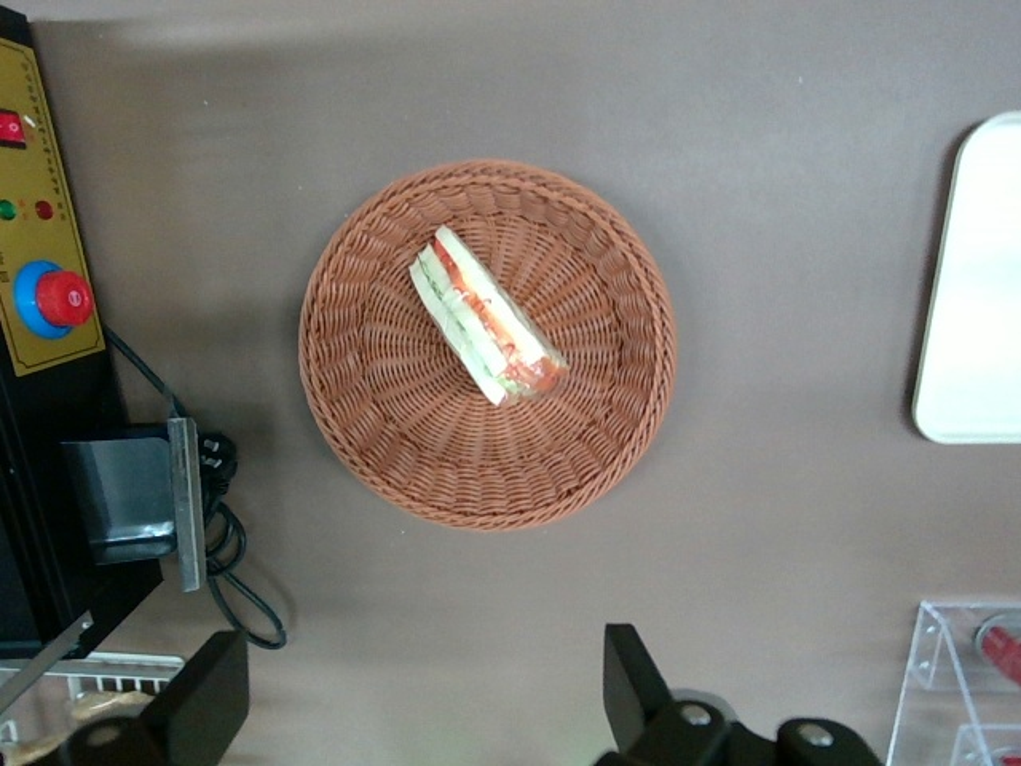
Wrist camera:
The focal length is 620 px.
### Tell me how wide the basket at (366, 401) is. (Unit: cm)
~29.3cm.

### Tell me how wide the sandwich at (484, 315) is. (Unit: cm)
~5.4cm.

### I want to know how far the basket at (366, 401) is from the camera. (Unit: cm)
~53.2cm.

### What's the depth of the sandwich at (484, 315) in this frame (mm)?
~428mm.

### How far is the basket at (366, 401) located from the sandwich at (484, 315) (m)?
~0.161m.

